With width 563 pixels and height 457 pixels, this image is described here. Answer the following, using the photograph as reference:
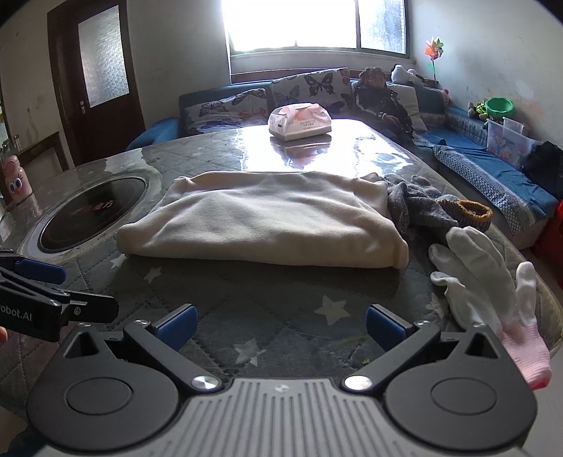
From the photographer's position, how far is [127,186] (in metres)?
0.42

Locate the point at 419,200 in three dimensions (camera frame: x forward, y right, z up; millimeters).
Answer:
(237, 141, 43)

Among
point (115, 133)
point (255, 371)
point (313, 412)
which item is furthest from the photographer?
point (115, 133)

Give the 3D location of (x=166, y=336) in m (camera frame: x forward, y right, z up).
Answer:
(0.092, -0.046, -0.037)

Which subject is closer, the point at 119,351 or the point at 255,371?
the point at 119,351

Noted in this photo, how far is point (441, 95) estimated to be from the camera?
1.81 metres

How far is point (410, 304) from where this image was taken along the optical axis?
0.594ft

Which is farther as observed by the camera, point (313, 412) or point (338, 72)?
point (338, 72)

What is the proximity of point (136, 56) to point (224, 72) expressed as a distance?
2.541 ft

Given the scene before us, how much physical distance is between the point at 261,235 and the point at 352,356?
0.12 metres

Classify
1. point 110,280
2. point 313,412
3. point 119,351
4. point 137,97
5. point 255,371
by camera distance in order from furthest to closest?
point 137,97 → point 110,280 → point 255,371 → point 119,351 → point 313,412

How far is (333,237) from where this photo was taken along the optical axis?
0.21 metres

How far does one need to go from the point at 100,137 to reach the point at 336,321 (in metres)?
2.71

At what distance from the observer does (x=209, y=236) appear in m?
0.23

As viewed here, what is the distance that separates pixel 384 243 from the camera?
0.20 m

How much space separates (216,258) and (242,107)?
176.5cm

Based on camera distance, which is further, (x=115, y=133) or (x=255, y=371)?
(x=115, y=133)

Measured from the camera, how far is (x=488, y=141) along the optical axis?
1.35 m

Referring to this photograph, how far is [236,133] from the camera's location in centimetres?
60.4

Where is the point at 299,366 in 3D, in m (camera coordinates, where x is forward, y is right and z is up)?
(0.154, 0.012, -0.079)

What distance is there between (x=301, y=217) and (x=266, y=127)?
46.8 cm

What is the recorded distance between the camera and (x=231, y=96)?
1.71 m

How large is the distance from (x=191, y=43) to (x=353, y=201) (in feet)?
6.97
